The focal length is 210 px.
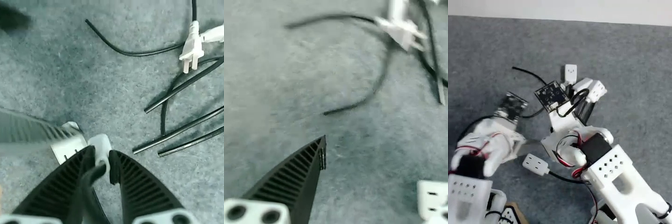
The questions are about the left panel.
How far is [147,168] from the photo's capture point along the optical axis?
8.65 inches

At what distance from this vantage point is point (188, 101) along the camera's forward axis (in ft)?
0.729

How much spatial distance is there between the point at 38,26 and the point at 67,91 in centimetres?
8.0

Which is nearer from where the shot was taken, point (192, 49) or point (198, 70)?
point (192, 49)

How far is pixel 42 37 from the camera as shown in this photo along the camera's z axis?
0.772ft

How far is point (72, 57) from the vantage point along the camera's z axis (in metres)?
0.232

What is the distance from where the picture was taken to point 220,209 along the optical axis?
21.3cm

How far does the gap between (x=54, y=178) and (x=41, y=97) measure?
0.151 metres

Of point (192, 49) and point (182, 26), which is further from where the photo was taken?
point (182, 26)

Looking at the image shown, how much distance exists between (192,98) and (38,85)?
0.166 m

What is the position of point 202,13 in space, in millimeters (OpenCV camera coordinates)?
(99, -109, 230)

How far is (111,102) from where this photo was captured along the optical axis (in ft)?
0.743

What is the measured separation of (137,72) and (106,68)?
33 millimetres

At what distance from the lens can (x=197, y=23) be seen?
0.688 feet

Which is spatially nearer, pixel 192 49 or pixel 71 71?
pixel 192 49

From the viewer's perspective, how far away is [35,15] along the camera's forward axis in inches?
9.35

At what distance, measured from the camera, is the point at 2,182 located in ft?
0.738

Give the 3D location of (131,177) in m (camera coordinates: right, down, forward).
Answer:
(0.009, 0.032, 0.100)

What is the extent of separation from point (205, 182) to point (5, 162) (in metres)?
0.210

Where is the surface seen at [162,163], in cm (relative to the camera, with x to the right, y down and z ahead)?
(5.3, 5.4, 21.9)

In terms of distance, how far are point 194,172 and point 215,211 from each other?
45 millimetres
